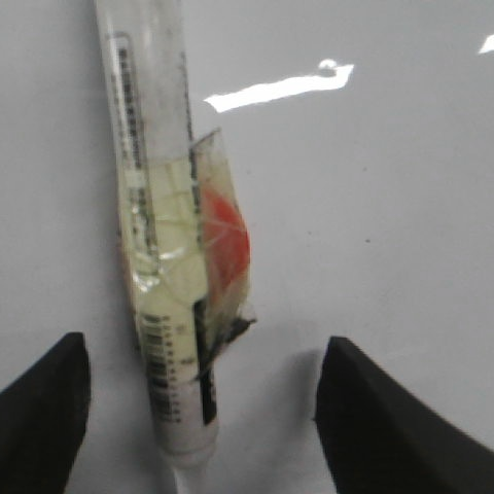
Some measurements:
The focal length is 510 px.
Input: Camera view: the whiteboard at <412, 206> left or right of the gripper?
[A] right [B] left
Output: A
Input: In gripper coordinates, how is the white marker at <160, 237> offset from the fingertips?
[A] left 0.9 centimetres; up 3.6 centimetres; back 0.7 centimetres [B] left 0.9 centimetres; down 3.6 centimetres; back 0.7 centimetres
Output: A
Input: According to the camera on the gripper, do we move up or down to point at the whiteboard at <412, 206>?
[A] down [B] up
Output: B
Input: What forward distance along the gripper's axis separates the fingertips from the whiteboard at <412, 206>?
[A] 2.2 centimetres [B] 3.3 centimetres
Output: A
